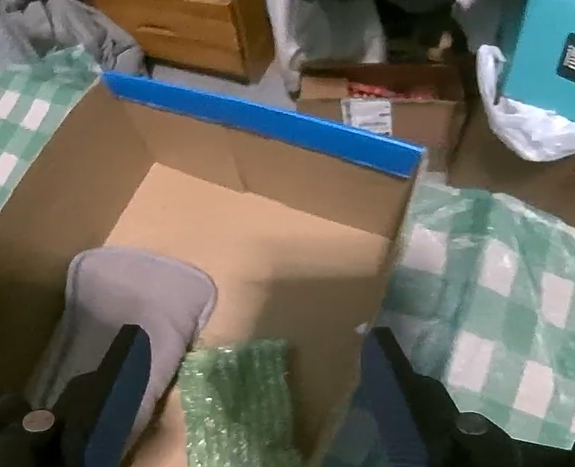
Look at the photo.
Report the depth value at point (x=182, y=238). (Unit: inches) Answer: Around 13.3 inches
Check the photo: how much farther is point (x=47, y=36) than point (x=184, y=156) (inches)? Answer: Around 14.1 inches
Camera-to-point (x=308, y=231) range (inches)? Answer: Around 12.9 inches
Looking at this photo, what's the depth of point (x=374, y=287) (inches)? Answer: Around 11.9 inches
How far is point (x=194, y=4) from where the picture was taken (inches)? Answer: Around 28.2 inches
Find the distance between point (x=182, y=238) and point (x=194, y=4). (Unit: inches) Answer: Around 22.4 inches
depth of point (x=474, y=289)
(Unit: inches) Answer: Around 11.1 inches
